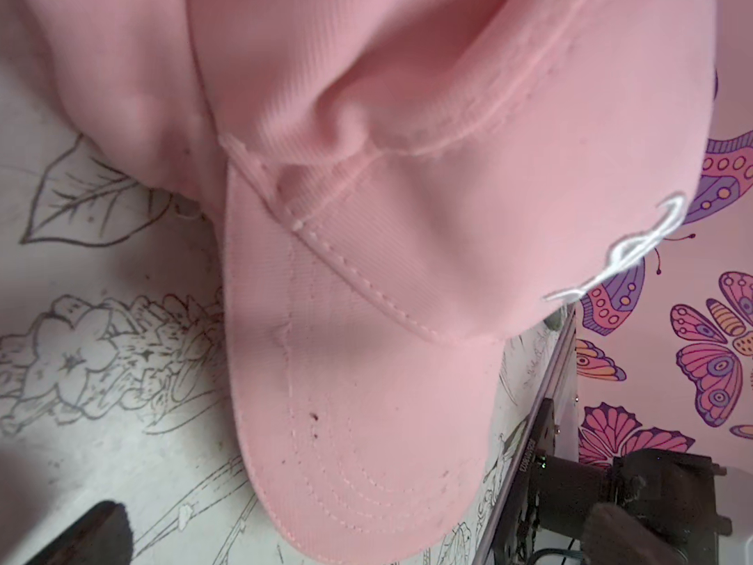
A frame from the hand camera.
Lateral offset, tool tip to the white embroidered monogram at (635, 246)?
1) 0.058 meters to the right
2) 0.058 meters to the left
1)
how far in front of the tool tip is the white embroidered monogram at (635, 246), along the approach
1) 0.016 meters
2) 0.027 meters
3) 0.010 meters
2)
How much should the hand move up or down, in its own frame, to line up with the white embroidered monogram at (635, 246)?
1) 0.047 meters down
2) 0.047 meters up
2)
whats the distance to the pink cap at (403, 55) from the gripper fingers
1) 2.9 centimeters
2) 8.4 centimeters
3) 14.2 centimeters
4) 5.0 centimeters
2)
